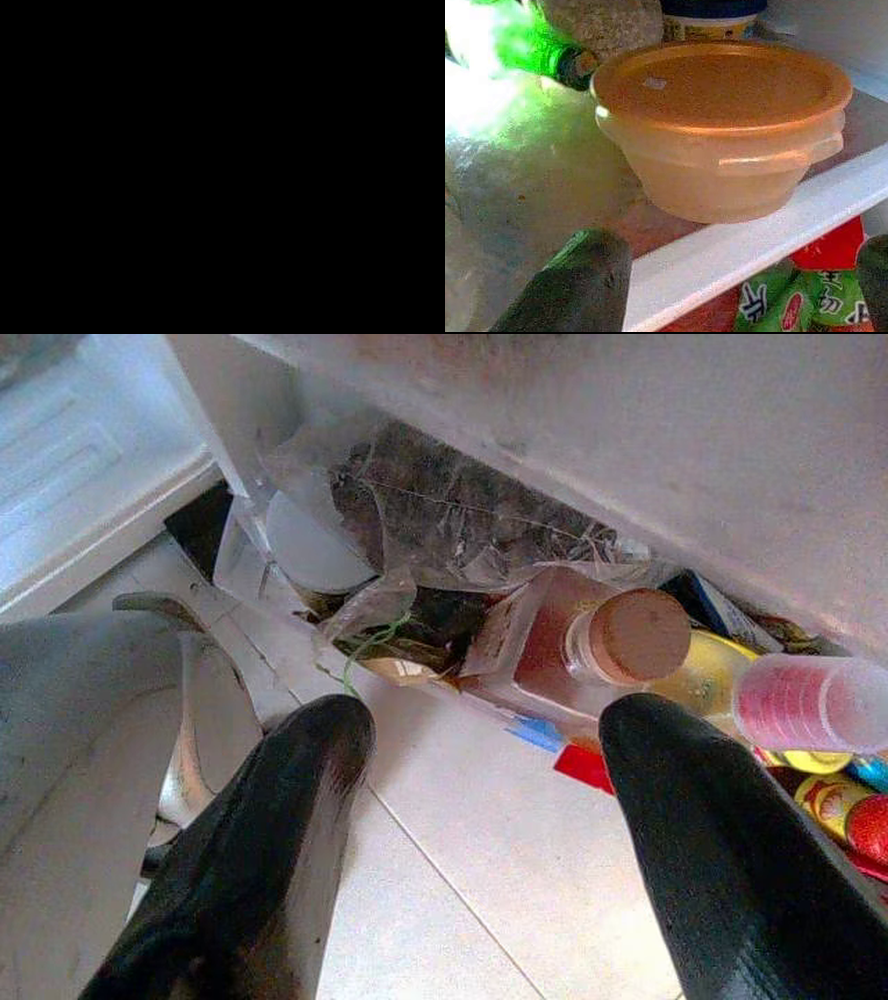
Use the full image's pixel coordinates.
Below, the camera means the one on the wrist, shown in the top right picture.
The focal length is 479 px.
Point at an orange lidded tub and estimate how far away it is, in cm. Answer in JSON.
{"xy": [723, 120], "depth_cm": 20.7}
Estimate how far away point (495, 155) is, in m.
0.298
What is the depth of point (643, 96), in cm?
23.1
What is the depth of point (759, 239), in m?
0.237
